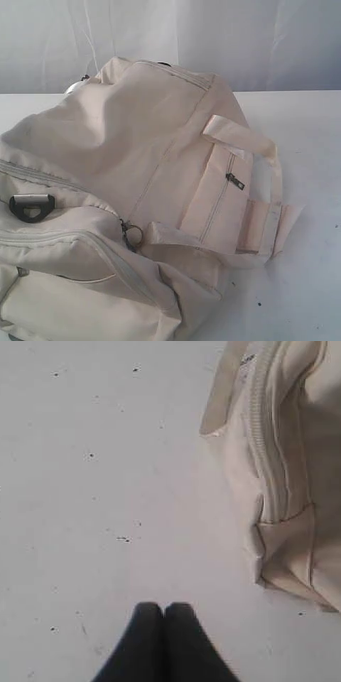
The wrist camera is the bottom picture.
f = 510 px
Checking pixel x=220, y=400 against pixel x=139, y=522, the farther from the camera turns out to be pixel x=220, y=400.
Pixel x=121, y=380 lies at roughly 19in from the camera.
Of pixel x=277, y=603 and pixel x=157, y=664, the more distant from the viewpoint is pixel x=277, y=603.
Comparing pixel x=49, y=423 and pixel x=94, y=492, the smaller distance from the camera belongs to pixel x=94, y=492.
